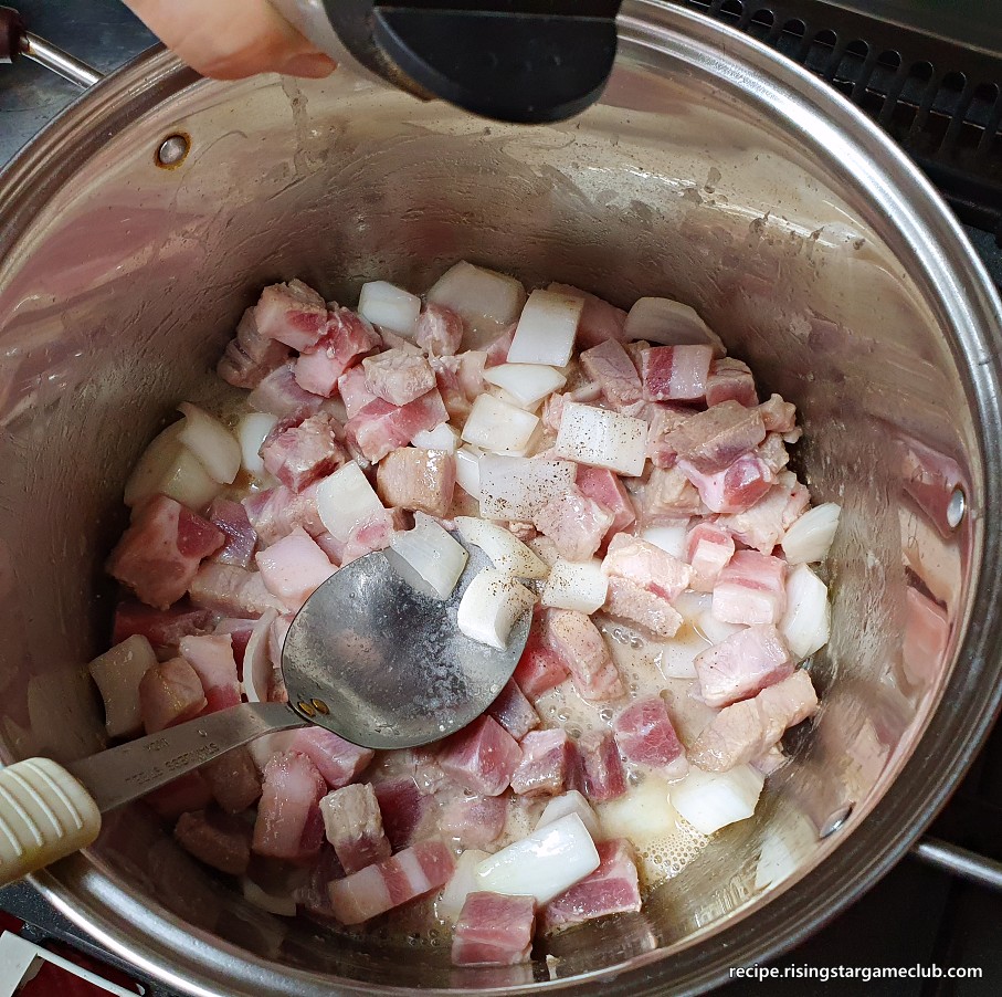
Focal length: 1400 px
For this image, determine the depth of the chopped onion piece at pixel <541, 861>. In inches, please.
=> 15.2
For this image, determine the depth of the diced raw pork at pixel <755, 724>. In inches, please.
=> 15.5
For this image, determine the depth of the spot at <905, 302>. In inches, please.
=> 14.7
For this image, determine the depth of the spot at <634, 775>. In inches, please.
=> 16.2
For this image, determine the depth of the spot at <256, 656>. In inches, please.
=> 16.3
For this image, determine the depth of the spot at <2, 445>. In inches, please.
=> 14.6
